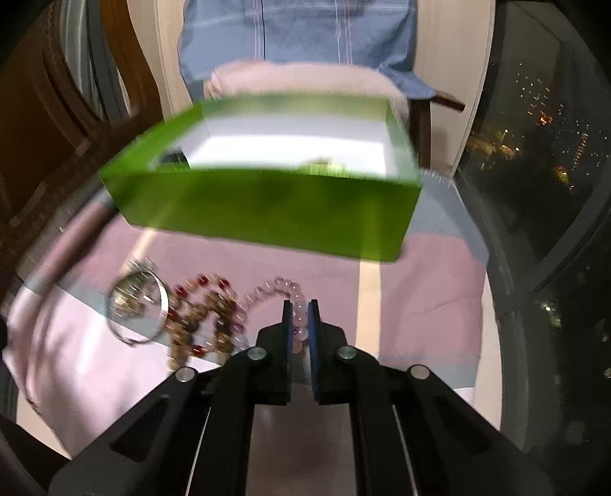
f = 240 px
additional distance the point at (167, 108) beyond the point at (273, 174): 85.0 centimeters
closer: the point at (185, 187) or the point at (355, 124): the point at (185, 187)
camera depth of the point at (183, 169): 13.8 centimeters
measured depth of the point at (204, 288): 16.2 centimeters
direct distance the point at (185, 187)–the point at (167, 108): 129.1 centimeters
